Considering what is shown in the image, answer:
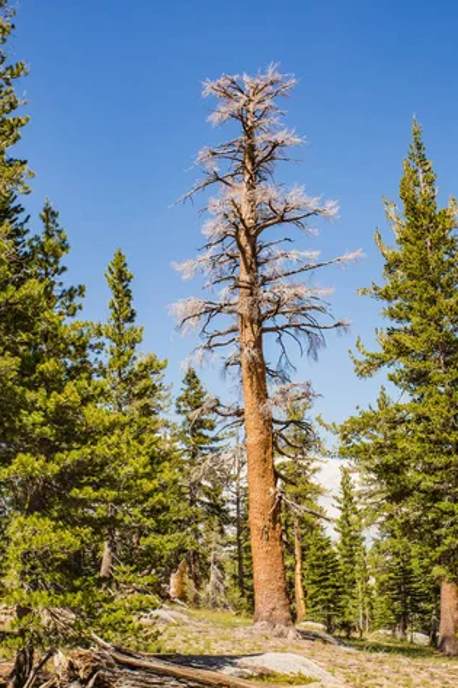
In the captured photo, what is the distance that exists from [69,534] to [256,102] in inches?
512

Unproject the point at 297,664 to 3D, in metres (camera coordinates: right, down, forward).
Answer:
(1.20, 5.59, 9.60)

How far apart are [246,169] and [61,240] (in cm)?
615

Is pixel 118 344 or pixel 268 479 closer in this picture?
pixel 268 479

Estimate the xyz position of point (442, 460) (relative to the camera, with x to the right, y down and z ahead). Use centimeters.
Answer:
(577, 313, 1476)

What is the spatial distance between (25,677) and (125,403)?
45.7 feet

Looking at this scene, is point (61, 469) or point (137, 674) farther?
point (61, 469)

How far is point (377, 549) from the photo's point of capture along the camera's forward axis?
19591mm

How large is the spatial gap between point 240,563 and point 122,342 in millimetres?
23760

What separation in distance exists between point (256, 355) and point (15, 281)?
6497 millimetres

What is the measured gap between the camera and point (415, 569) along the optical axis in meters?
43.9

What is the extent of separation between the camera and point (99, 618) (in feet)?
32.7

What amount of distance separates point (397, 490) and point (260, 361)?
7.20 metres

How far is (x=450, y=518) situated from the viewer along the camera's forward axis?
14.8 m

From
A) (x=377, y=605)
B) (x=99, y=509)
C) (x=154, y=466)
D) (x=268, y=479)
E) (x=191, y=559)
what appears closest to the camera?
(x=99, y=509)

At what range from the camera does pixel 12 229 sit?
518 inches

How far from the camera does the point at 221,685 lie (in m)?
6.42

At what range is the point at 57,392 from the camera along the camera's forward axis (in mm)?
11193

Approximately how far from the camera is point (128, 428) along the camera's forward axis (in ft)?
43.2

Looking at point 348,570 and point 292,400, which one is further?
point 348,570

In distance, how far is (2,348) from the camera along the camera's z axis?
10.7 meters

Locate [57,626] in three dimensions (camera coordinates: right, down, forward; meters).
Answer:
(-3.08, 5.07, 9.88)

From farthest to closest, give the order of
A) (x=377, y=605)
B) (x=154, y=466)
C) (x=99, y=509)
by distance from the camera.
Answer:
(x=377, y=605) → (x=154, y=466) → (x=99, y=509)
